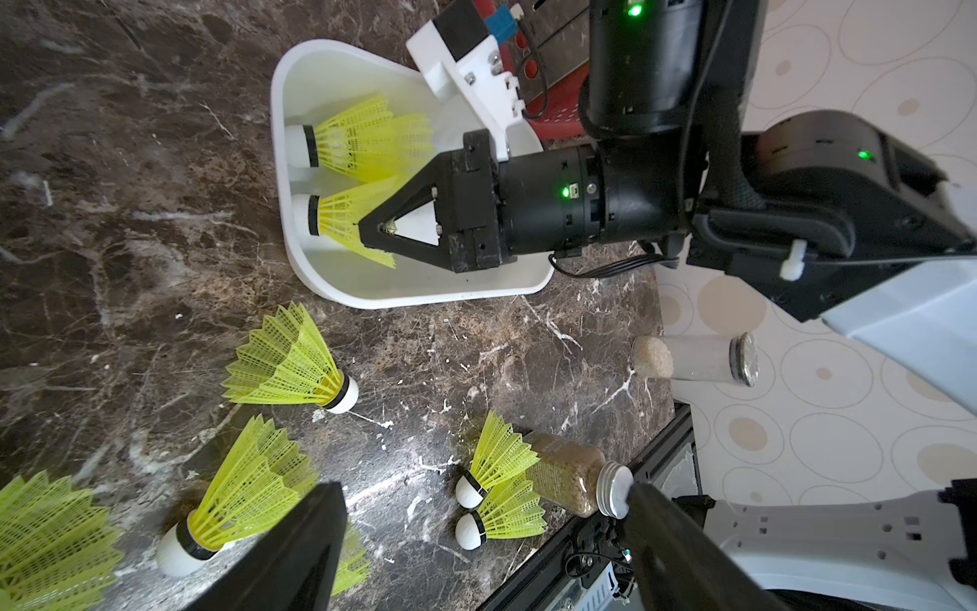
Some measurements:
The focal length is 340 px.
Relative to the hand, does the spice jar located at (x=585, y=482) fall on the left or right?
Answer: right
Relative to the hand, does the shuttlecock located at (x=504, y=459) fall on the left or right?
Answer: right
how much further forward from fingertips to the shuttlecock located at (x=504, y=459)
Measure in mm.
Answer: 156 mm
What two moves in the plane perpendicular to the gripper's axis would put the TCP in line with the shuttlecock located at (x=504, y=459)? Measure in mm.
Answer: right: 19 mm; down: 170 mm
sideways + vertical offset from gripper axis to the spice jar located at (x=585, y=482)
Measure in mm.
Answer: right: 93 mm; down: 187 mm
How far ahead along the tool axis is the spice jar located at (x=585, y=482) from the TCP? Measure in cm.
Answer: 14.6 cm
